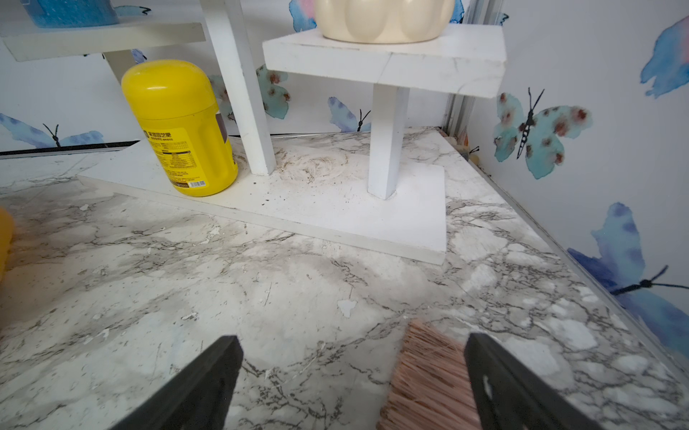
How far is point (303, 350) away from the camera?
0.574ft

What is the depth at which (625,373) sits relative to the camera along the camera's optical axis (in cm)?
16.3

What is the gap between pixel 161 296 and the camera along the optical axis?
0.678 ft

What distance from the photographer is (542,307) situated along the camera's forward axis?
19.8 cm

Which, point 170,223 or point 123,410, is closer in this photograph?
point 123,410

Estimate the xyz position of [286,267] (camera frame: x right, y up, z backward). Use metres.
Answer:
(-0.056, -0.047, -0.228)

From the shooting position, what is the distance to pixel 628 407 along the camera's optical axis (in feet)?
0.492

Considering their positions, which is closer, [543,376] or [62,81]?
[543,376]

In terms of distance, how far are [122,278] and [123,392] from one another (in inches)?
3.99

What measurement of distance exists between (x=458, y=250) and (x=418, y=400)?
0.445ft

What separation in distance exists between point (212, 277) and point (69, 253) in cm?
15.8

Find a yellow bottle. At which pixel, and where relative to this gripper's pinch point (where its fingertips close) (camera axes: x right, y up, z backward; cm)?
(183, 126), offset (-15.4, 12.7, -13.1)

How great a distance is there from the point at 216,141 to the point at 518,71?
406 mm

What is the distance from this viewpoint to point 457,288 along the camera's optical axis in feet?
0.689

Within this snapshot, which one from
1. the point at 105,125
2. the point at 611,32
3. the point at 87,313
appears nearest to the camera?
the point at 87,313

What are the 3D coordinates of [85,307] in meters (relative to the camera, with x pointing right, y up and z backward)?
(-0.216, -0.073, -0.200)

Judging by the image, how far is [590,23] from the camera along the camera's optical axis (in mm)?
252

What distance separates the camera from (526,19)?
12.68 inches
